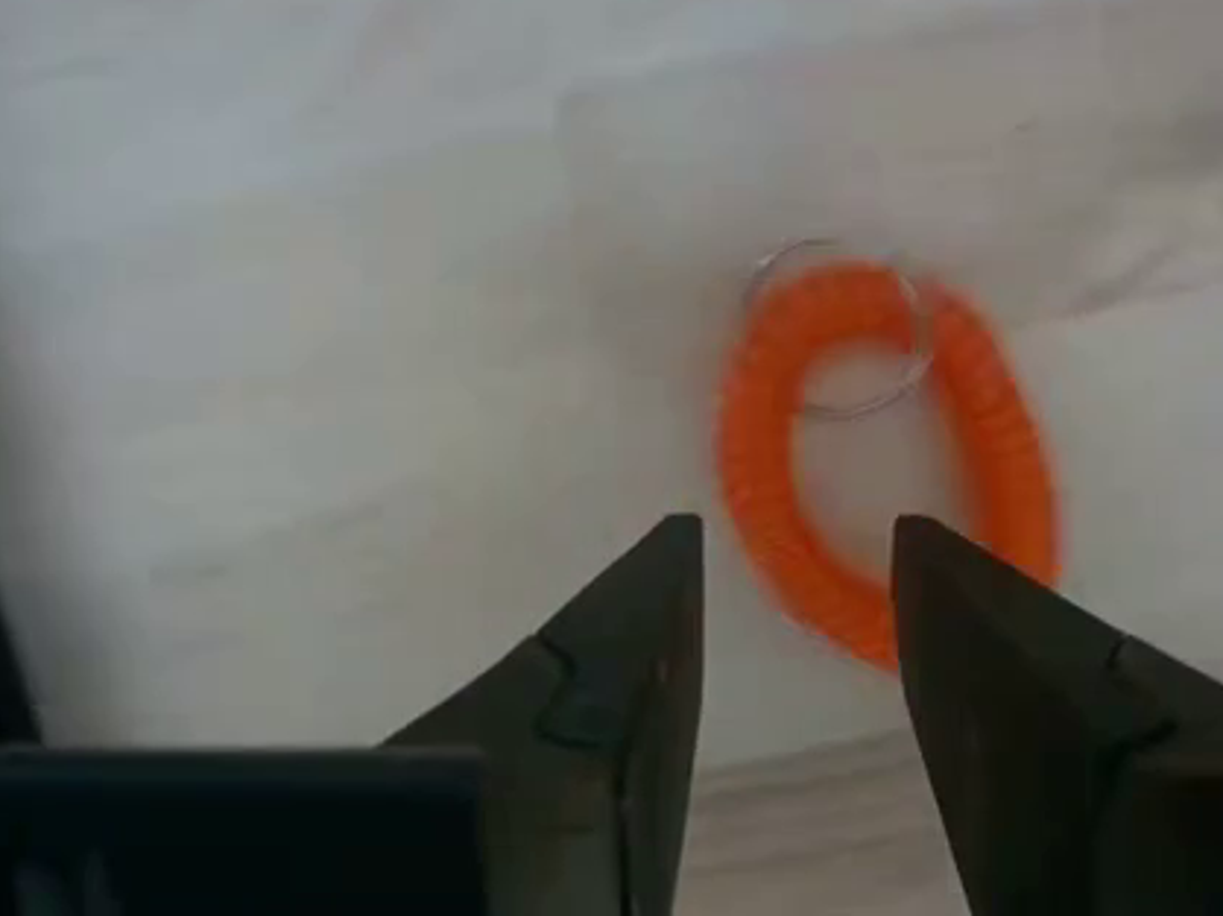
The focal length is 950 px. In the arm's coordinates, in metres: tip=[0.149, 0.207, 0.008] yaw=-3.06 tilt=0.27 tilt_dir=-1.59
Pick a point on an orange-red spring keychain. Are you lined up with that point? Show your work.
Orange-red spring keychain: at (887, 463)
Spot straight below the gripper: (785, 522)
Offset right in the image ≈ 0.015 m
Offset up in the image ≈ 0.007 m
Image right, in the arm's axes = (cos(yaw), sin(yaw)) = (cos(-3.06), sin(-3.06)) = (-0.997, -0.082)
Image up, in the arm's axes = (-sin(yaw), cos(yaw)) = (0.082, -0.997)
Move = offset right × image right + offset up × image up = 0.015 × (-0.997, -0.082) + 0.007 × (0.082, -0.997) = (-0.014, -0.008) m
Target = tip + move = (0.149, 0.207) + (-0.014, -0.008) = (0.135, 0.199) m
Distance to move = √((-0.014)² + (-0.008)²) = 0.016 m
Lined up (within 0.02 m)? 0.016 < 0.02, so yes
